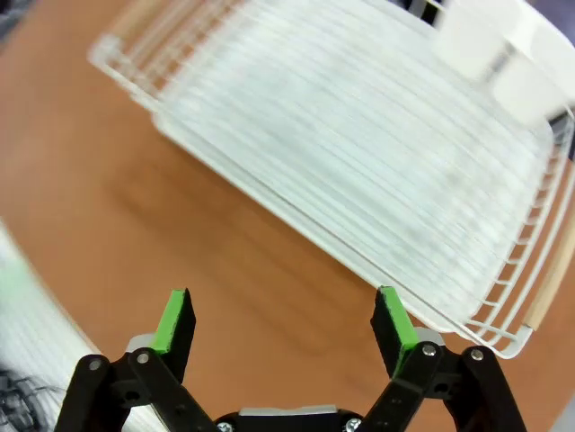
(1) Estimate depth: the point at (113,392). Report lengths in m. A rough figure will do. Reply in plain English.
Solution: Estimated at 0.09 meters.
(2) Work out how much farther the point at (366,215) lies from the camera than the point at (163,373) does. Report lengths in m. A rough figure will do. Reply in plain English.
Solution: Roughly 0.26 meters.
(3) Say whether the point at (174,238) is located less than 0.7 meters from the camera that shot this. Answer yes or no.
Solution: Yes
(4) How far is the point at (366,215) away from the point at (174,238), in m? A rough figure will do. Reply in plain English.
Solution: The distance is about 0.22 meters.
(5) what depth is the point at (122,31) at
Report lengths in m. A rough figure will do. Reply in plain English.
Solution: The point at (122,31) sits about 0.40 meters away.
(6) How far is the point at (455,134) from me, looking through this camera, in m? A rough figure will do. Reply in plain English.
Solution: Its depth is about 0.35 meters.
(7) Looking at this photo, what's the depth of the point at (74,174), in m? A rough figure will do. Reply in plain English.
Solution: The depth is 0.38 meters.
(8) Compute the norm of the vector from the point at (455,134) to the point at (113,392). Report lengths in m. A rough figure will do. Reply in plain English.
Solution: That's roughly 0.40 meters.
